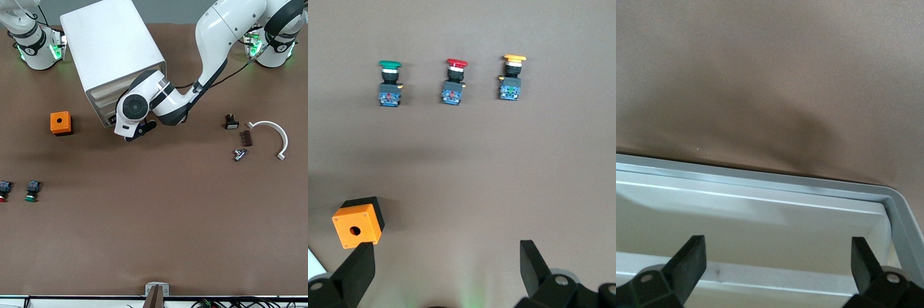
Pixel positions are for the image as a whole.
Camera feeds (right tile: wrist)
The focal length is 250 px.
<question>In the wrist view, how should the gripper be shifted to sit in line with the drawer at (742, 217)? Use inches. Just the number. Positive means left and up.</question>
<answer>(1.4, 0.2)</answer>
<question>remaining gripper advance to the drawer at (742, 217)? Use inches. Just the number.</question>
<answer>2.0</answer>
